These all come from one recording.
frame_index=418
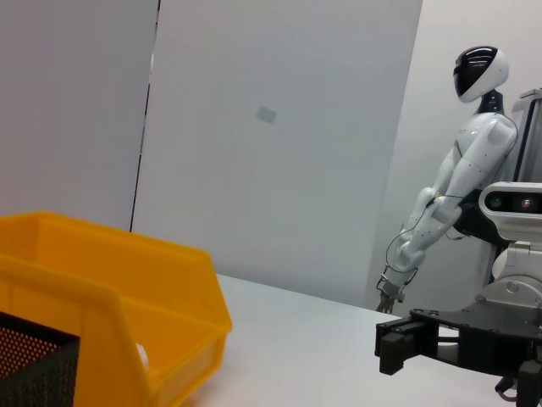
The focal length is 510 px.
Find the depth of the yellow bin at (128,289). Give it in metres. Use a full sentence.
The yellow bin at (128,289) has a depth from the camera of 0.48 m.
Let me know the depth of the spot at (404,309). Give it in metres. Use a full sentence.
The camera's distance to the spot at (404,309) comes out to 2.75 m.
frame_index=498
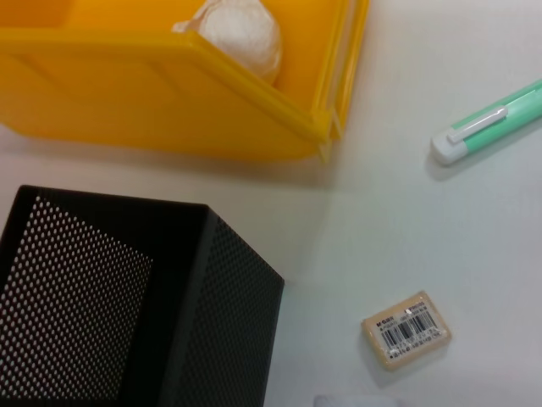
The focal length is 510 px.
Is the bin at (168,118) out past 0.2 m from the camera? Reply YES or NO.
YES
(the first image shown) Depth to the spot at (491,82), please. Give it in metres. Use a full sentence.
The distance from the camera to the spot at (491,82) is 1.93 m.
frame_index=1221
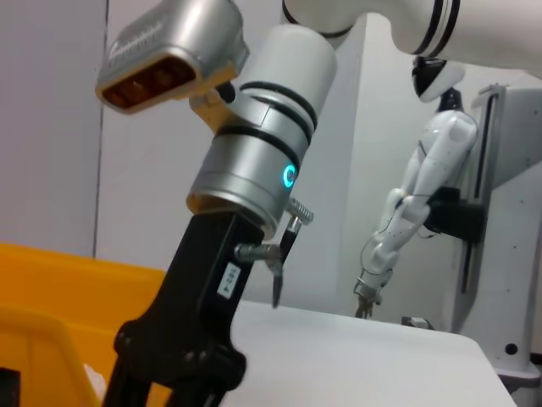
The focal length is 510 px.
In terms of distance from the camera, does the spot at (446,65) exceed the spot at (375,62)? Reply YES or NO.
NO
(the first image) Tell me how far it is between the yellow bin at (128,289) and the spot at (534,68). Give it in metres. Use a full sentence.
The direct distance between the yellow bin at (128,289) and the spot at (534,68) works out to 2.54 m.
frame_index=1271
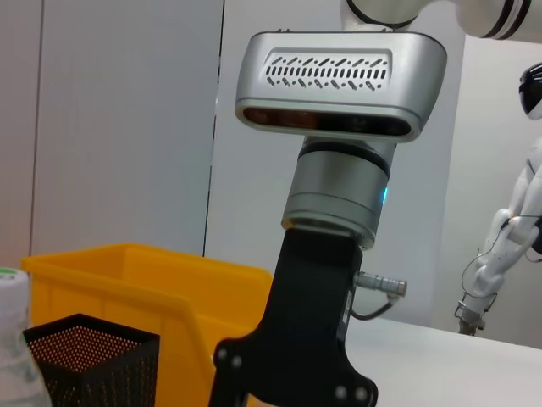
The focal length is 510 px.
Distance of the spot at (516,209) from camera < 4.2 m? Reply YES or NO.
YES
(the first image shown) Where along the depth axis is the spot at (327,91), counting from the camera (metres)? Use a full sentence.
From the look of it, the spot at (327,91) is 0.80 m from the camera.
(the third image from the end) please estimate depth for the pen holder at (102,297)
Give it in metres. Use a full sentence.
Relative to the camera, the pen holder at (102,297) sits at a depth of 0.23 m.
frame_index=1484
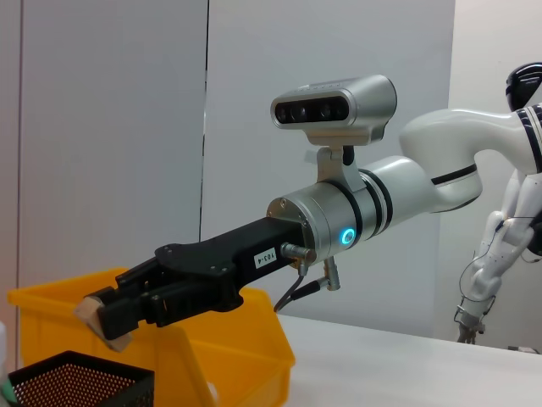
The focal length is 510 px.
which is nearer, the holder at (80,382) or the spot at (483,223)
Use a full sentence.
In the depth comparison of the holder at (80,382) and the spot at (483,223), the closer one is the holder at (80,382).
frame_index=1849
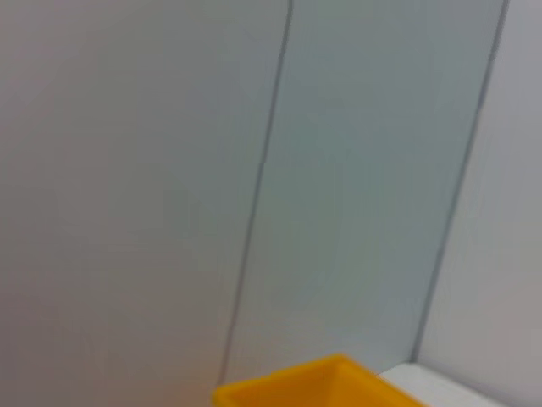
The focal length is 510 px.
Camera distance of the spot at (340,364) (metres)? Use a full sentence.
The distance from the camera to the spot at (340,364) is 0.45 m.
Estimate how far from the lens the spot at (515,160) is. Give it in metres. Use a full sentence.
The range from the camera to the spot at (515,160) is 0.69 m.
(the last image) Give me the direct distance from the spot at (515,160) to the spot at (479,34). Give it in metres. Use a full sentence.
In the real scene, the spot at (515,160) and the spot at (479,34) are separated by 0.17 m, point to point.
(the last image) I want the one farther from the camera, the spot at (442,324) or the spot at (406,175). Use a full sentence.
When the spot at (442,324) and the spot at (406,175) are compared by camera distance, the farther is the spot at (442,324).
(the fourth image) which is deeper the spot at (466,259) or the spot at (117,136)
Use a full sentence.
Of the spot at (466,259) and the spot at (117,136), the one sitting further away is the spot at (466,259).
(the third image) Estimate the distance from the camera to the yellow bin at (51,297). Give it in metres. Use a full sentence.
The camera is separated from the yellow bin at (51,297) by 0.48 m.
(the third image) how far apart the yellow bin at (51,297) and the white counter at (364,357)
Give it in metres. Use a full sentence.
The direct distance between the yellow bin at (51,297) and the white counter at (364,357) works out to 0.36 m.
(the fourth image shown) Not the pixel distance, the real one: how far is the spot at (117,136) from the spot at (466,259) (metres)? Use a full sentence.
distance from the spot at (117,136) to the spot at (466,259) is roughly 2.26 m
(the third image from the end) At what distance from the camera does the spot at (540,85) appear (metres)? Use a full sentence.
The photo places the spot at (540,85) at a depth of 1.89 m.
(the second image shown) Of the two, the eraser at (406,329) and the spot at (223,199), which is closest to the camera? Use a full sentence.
In the comparison between the eraser at (406,329) and the spot at (223,199), the closer to the camera is the eraser at (406,329).
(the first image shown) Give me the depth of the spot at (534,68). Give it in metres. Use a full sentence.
The photo places the spot at (534,68) at a depth of 2.47 m.
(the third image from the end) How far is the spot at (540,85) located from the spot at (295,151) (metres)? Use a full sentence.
The distance from the spot at (540,85) to the spot at (295,151) is 1.43 m.
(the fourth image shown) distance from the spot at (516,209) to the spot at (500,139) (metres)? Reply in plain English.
Straight-line distance, the spot at (516,209) to the spot at (500,139): 0.65 m.
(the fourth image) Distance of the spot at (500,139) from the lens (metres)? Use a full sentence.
The camera is separated from the spot at (500,139) by 2.50 m.
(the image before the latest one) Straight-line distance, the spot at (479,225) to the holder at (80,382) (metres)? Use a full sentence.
The vector from the spot at (479,225) to the holder at (80,382) has a length of 2.48 m.
